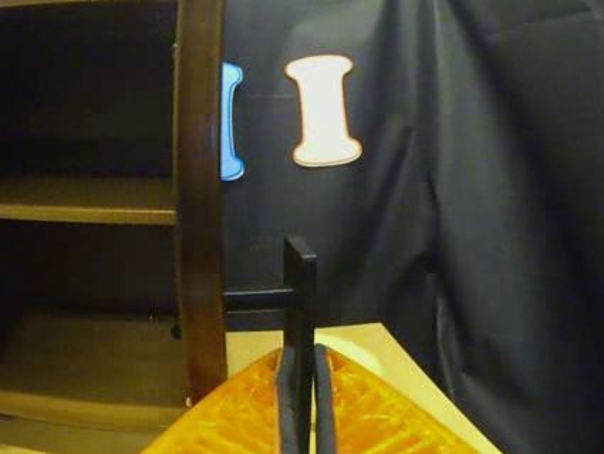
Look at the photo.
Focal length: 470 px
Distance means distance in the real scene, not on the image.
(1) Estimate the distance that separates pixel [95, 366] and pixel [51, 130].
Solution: About 412 millimetres.
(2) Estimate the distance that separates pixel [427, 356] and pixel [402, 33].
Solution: About 1038 millimetres.
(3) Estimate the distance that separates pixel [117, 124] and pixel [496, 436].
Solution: About 1085 millimetres.
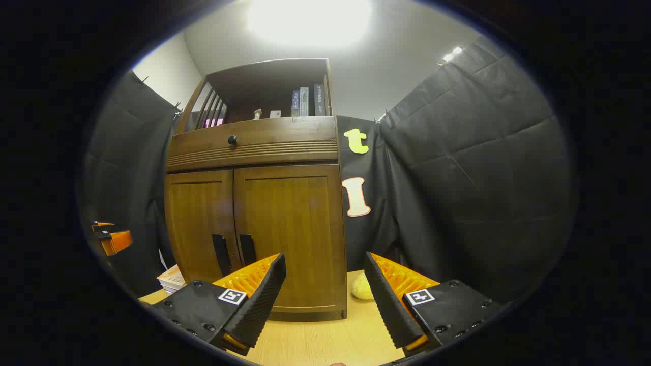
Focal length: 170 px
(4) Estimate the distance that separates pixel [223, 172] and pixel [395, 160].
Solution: About 1184 millimetres.
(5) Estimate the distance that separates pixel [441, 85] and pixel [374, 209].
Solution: About 1137 millimetres.
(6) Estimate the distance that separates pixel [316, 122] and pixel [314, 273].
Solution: About 466 millimetres.
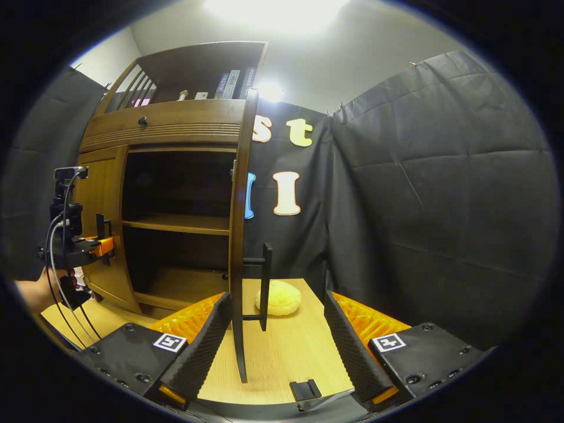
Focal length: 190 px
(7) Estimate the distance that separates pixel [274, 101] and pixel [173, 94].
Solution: About 860 millimetres.
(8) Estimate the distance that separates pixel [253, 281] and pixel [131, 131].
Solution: About 929 millimetres.
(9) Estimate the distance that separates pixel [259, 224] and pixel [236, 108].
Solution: About 933 millimetres.
